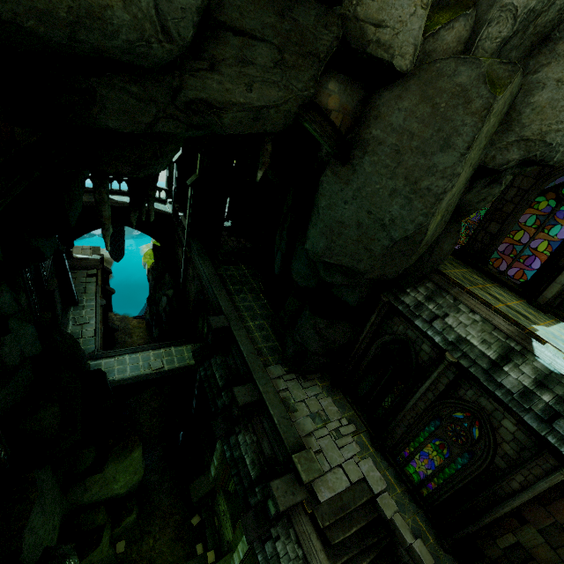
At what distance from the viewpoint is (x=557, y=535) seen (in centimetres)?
749

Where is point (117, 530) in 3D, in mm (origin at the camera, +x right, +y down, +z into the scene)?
(-8200, 12421, 14070)

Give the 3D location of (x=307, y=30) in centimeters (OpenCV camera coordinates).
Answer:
(49, -486, 545)

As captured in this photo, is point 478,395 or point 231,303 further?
point 231,303

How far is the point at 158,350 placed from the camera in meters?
21.9

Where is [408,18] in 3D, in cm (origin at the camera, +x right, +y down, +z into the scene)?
(264, -549, 589)

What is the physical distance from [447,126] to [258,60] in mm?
4684

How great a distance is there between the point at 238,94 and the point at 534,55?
7288mm

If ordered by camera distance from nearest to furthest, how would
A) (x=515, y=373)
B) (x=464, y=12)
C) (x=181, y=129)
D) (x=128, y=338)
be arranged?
(x=181, y=129) → (x=464, y=12) → (x=515, y=373) → (x=128, y=338)

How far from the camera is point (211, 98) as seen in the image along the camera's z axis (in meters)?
5.73

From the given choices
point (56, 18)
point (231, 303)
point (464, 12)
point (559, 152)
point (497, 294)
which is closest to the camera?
point (56, 18)

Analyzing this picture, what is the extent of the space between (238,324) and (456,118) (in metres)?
12.6

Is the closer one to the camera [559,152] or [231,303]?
[559,152]

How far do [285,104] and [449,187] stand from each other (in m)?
4.67

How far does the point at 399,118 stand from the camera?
283 inches

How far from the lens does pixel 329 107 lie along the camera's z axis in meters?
7.13

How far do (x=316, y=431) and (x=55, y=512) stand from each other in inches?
424

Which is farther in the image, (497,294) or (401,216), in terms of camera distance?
(497,294)

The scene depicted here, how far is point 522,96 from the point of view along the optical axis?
7.15 m

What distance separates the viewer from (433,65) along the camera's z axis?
6695mm

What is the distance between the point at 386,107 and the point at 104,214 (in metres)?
7.69

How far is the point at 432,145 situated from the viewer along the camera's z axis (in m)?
7.11

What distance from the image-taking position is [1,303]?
25.2ft
